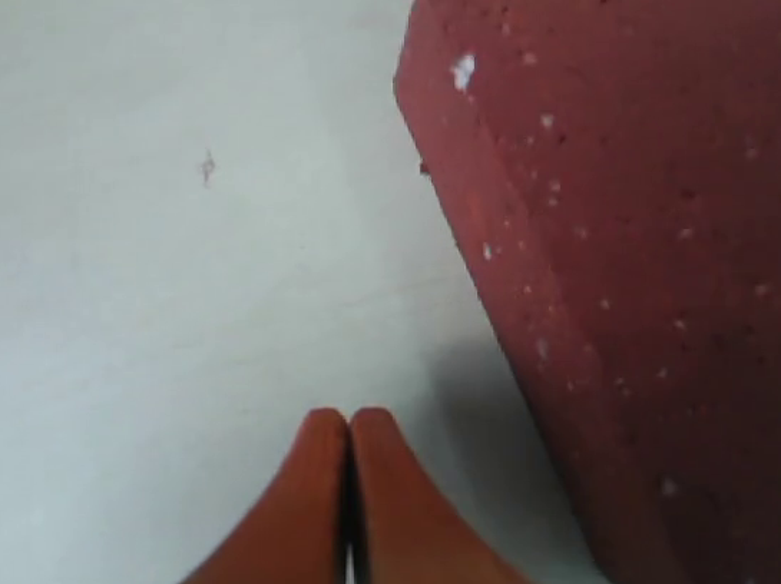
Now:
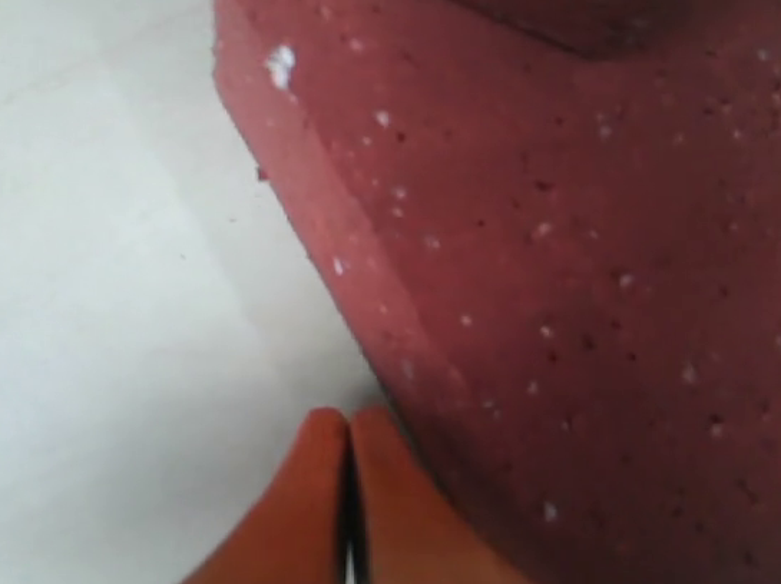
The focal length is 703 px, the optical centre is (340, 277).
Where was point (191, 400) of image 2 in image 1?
hidden
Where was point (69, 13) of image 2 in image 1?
out of view
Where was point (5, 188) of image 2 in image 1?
hidden
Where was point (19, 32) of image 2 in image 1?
out of view
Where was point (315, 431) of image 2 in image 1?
on the gripper
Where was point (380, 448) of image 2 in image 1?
on the gripper
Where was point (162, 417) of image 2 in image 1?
hidden
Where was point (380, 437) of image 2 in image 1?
on the gripper
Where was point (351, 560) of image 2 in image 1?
on the gripper
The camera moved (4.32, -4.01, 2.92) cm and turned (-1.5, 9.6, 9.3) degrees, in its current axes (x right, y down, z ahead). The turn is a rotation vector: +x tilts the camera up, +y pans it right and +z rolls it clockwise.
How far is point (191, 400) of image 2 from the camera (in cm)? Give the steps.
Same point in image 1: hidden, so can't triangulate
Depth ≈ 13.6 cm
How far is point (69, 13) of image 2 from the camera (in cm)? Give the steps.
Same point in image 1: out of view, so can't triangulate
Depth ≈ 14.2 cm
